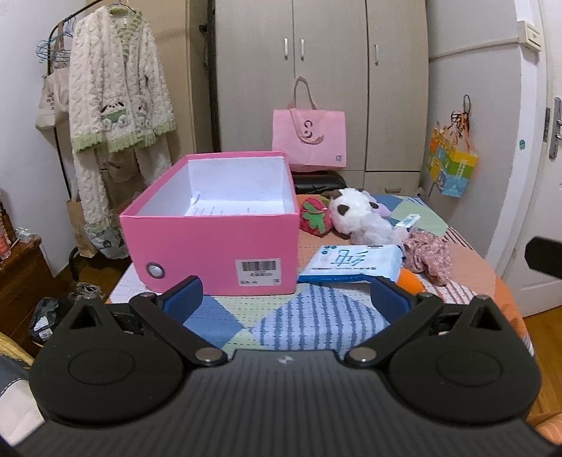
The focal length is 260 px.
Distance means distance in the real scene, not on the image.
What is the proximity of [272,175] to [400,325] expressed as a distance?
48.5cm

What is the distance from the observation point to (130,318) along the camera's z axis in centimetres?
7.9

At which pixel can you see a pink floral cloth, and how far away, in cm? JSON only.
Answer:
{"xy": [430, 255], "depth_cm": 31.9}

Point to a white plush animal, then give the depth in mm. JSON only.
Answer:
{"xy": [358, 216], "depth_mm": 410}

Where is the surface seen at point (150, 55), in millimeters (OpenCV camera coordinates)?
(-616, -750, 931)

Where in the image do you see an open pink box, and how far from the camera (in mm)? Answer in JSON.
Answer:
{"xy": [214, 243], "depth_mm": 276}

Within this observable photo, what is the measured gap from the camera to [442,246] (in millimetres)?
339

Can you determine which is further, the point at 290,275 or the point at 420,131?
the point at 420,131

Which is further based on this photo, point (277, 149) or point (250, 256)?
point (277, 149)

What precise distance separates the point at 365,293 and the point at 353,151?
3.444 feet

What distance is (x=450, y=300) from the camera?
11.08 inches

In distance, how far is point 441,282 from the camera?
30.2cm

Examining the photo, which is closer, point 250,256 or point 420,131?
point 250,256

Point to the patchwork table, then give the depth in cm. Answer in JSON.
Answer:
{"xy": [298, 316], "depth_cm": 27.9}

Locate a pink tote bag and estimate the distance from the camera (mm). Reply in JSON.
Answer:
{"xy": [308, 141], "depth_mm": 1090}

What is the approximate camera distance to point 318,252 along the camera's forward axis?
36.7cm

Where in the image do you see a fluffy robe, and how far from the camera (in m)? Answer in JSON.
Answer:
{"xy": [116, 105], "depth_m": 0.806}

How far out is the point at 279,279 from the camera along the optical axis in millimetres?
303

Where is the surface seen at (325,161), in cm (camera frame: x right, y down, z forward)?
(17.8, -23.5, 109.3)

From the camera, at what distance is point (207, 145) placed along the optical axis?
4.632ft

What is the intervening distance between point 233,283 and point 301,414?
274 millimetres

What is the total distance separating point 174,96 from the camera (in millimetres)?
1170

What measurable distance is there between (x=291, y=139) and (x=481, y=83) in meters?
0.858
